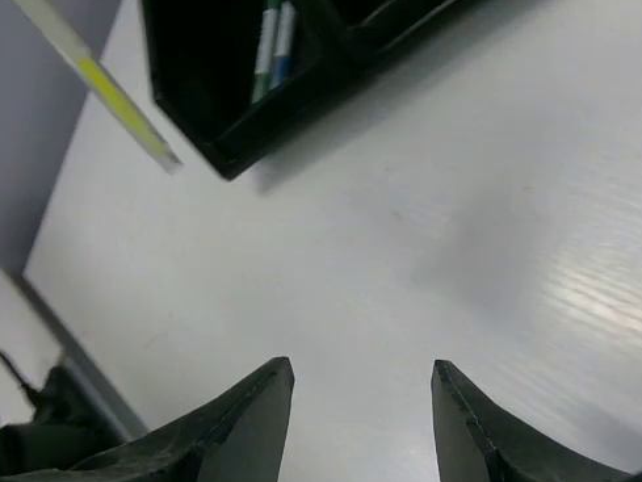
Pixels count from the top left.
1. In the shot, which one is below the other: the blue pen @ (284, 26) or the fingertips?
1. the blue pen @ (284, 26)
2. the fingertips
2.
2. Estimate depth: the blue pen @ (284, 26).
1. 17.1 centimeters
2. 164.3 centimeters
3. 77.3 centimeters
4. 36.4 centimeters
4.
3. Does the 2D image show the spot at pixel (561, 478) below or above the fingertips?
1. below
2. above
1.
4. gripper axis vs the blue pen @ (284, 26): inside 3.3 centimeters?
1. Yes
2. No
2.
